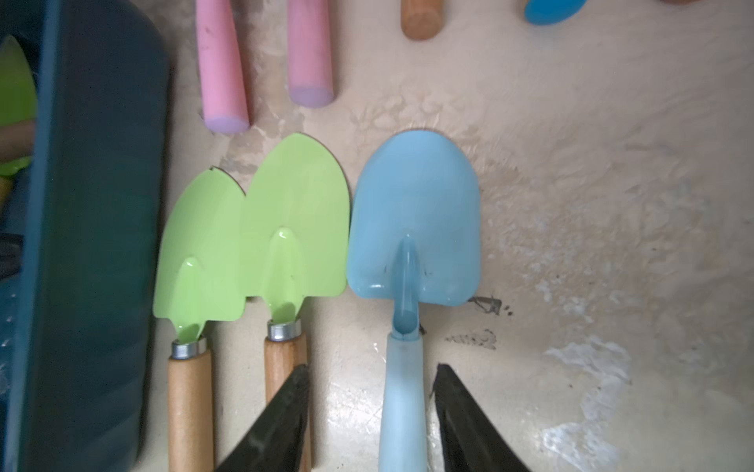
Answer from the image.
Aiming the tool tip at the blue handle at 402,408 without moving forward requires 0.5 inches right and 1.4 inches down.
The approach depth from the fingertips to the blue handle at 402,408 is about 0.6 inches.
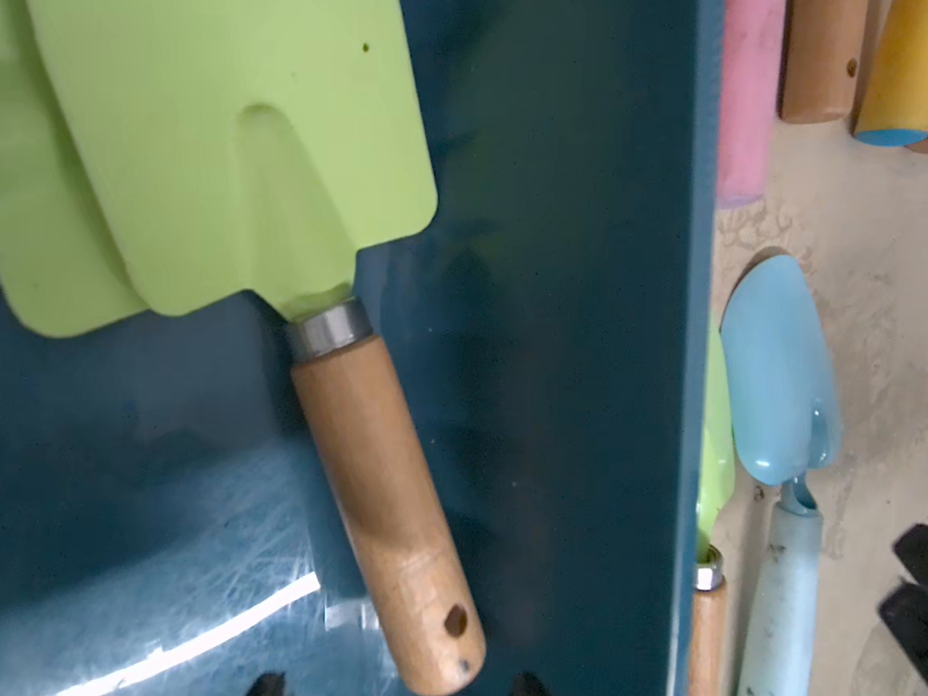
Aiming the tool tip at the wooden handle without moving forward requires 0.2 inches left and 0.1 inches up.
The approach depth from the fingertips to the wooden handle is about 1.3 inches.
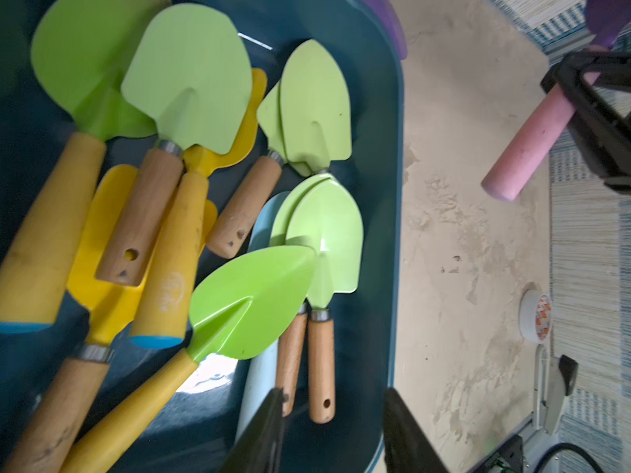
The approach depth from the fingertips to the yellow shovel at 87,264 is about 2.8 inches.
